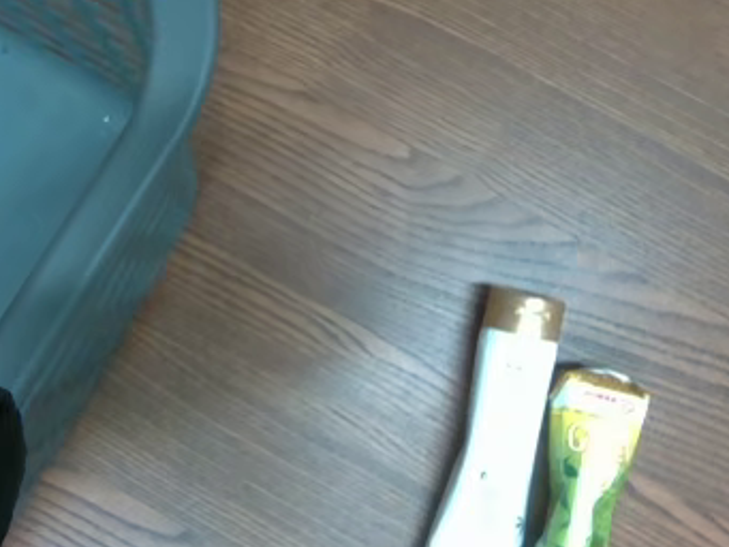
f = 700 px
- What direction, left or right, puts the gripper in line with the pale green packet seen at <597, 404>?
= right
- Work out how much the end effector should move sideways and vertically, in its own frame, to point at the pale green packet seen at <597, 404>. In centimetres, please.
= 13.4 right / 23.2 down
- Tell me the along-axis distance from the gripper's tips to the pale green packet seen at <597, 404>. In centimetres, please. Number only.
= 24.7
